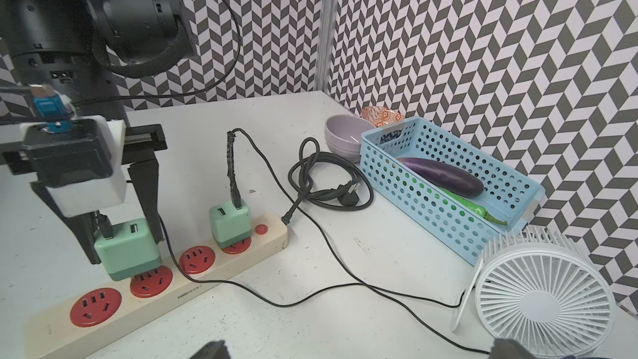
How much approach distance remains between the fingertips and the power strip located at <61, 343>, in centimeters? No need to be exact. 9cm
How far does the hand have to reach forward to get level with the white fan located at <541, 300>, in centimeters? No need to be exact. 15cm
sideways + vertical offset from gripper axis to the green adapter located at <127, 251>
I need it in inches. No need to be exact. left: 8in, down: 3in
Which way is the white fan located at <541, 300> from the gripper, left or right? right
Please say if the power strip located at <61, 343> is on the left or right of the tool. left
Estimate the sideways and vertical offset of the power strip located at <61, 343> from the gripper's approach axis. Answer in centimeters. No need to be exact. left: 25cm, down: 13cm
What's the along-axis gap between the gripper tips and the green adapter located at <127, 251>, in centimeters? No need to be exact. 14cm
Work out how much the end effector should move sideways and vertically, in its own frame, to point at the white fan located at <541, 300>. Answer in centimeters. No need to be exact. right: 21cm, down: 14cm
